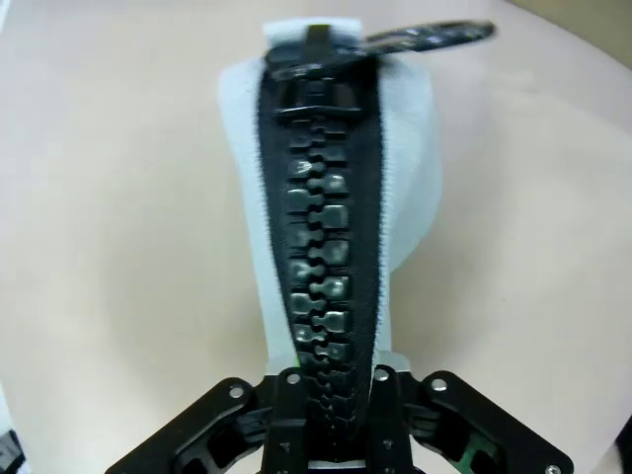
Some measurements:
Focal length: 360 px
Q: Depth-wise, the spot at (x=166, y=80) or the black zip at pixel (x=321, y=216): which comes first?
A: The black zip at pixel (x=321, y=216).
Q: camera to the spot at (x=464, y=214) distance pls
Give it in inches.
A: Roughly 7.1 inches from the viewpoint.
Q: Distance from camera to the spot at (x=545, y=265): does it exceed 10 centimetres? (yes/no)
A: Yes
